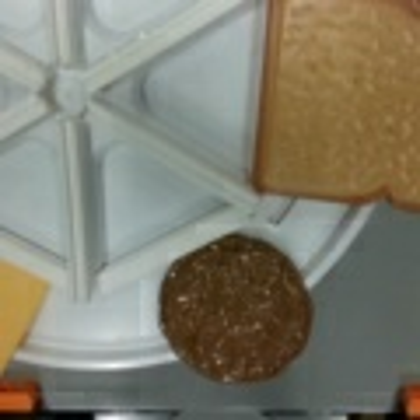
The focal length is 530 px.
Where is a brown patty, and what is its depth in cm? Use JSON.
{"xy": [236, 320], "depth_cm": 25.1}
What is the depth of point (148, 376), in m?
0.380
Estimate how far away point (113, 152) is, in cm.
23.2
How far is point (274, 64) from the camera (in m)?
0.206
